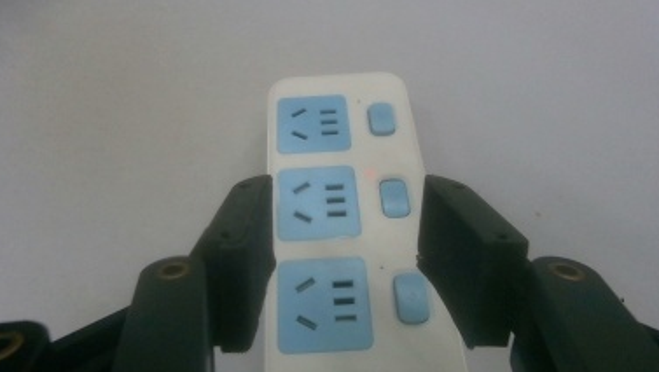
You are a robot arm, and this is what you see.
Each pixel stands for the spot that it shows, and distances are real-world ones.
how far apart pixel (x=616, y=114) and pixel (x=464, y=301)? 8.1 in.
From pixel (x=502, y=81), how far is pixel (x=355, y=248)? 6.0 in.
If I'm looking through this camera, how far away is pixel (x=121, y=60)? 9.4 in.
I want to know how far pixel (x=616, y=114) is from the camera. 8.7 in.
